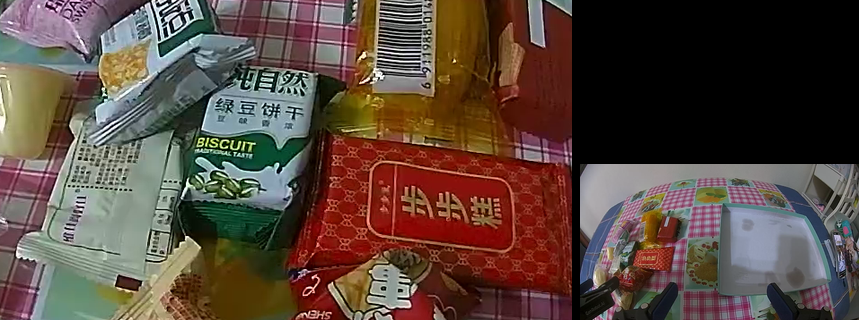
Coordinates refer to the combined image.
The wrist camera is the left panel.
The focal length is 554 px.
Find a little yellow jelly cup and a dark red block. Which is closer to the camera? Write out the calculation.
Little yellow jelly cup: at (21, 111), depth ≈ 22.0 cm
Dark red block: at (538, 53), depth ≈ 19.9 cm
Depths: 19.9 < 22.0
Answer: dark red block
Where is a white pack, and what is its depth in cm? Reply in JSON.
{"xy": [112, 205], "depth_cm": 20.3}
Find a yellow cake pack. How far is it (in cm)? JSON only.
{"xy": [421, 17], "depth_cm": 19.5}
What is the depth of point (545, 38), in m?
0.202
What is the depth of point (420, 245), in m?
0.190
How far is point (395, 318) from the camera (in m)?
0.147
